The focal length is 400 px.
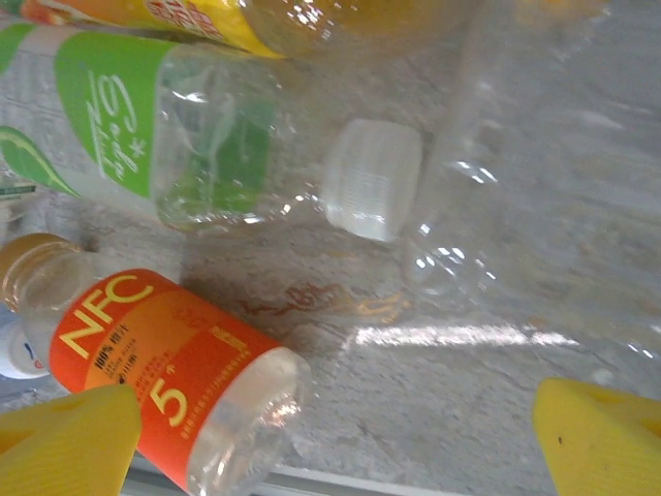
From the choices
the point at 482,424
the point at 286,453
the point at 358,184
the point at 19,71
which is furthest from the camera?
the point at 286,453

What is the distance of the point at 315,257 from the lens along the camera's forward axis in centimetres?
16.2

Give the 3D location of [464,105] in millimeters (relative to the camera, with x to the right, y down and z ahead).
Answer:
(42, -45, 128)

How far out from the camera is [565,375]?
13.3 cm

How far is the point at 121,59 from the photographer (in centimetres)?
11.0

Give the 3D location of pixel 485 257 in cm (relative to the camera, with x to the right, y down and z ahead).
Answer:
(5.2, 0.3, 13.5)

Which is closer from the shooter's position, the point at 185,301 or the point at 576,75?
the point at 576,75

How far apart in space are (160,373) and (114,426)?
0.048 m

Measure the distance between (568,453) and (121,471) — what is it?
9.5 centimetres

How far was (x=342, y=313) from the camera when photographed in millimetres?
163

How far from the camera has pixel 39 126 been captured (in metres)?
0.125

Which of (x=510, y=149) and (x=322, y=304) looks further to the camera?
(x=322, y=304)

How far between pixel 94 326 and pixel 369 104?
12.7 centimetres

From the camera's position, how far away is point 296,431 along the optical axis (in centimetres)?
18.6

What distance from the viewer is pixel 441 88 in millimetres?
129

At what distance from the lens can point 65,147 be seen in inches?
4.83

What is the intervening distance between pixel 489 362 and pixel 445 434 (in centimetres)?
3.6

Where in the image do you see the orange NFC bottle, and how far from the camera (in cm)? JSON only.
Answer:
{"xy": [165, 372], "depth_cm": 13.1}
